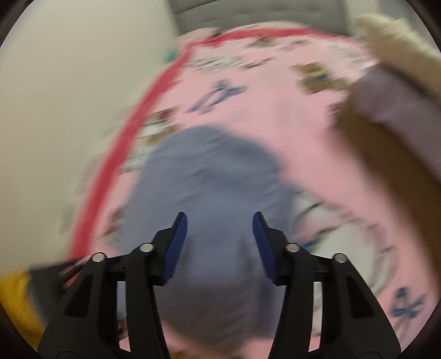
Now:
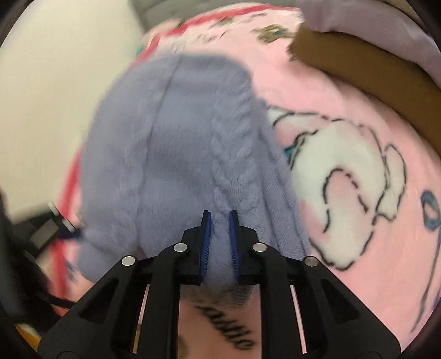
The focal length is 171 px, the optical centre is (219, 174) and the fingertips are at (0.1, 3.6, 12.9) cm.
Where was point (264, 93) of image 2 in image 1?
[296, 173]
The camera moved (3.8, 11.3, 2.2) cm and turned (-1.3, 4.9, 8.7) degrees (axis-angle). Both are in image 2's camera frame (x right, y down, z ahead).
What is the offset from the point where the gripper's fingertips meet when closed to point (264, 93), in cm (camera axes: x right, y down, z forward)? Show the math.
In image 1: (296, 173)
Lens distortion: too large to triangulate
Estimated depth ≈ 27.0 cm
Right of the camera ≈ 8.0 cm
Down from the camera ≈ -14.4 cm
From the fingertips = (right, down, depth) − fingertips = (8.0, -14.4, 27.0) − (0.1, 3.6, 12.9) = (7.9, -18.0, 14.1) cm
Would the fingertips close on that exact spot? no
